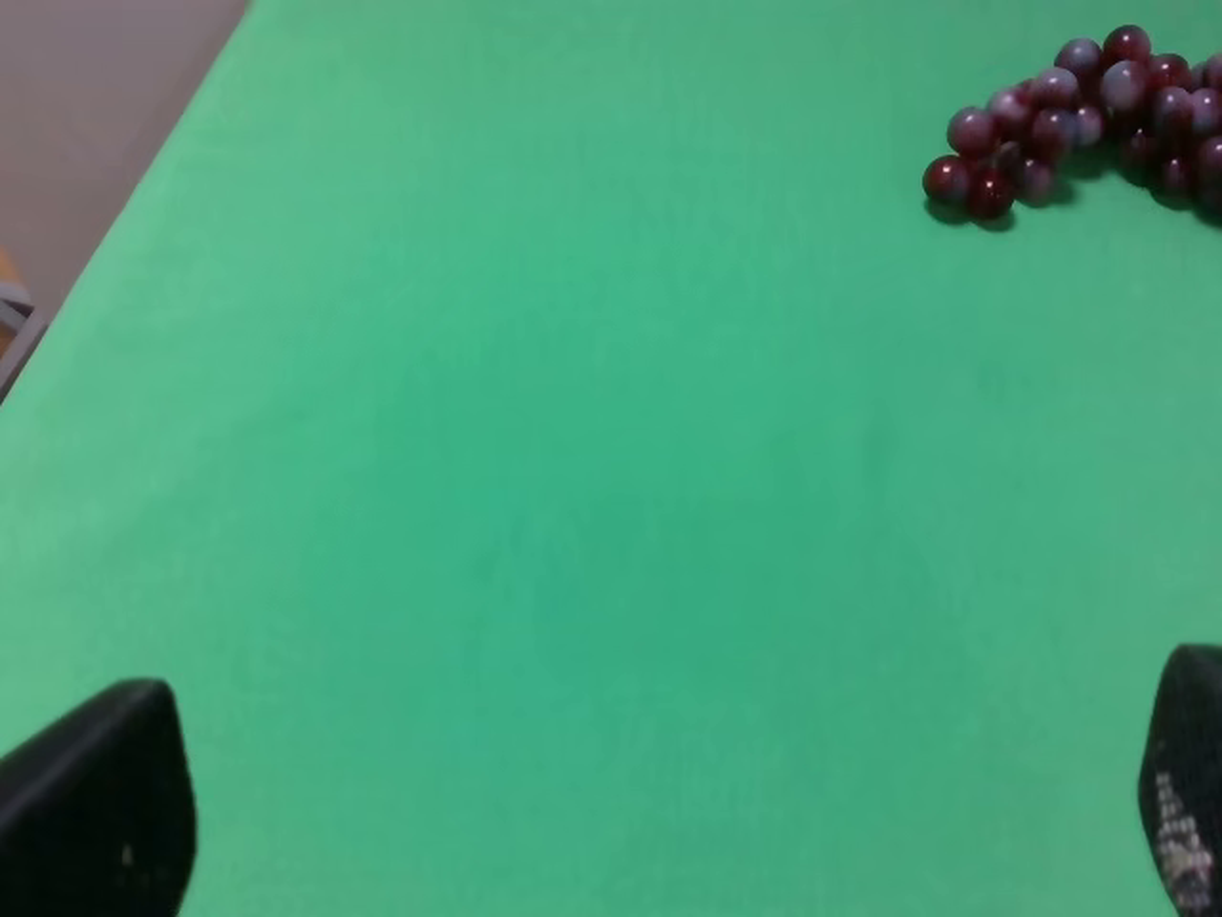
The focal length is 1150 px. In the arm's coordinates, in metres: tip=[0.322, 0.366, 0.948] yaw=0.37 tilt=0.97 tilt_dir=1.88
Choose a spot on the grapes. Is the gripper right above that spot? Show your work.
Grapes: pixel (1077, 113)
Spot straight below the gripper: below the picture
Gap right in the picture: about 0.191 m
Gap up in the picture: about 0.315 m
Picture right, in the arm's axes = (cos(yaw), sin(yaw)) = (cos(0.37), sin(0.37)) = (0.932, 0.362)
Picture up, in the arm's axes = (-sin(yaw), cos(yaw)) = (-0.362, 0.932)
Move = gap right * picture right + gap up * picture up = 0.191 * (0.932, 0.362) + 0.315 * (-0.362, 0.932) = (0.064, 0.363) m
New position = tip + move = (0.322, 0.366) + (0.064, 0.363) = (0.386, 0.729) m
Distance to move = sqrt(0.064^2 + 0.363^2) = 0.369 m
Lined up (within 0.02 m)? 0.369 >= 0.02, so no
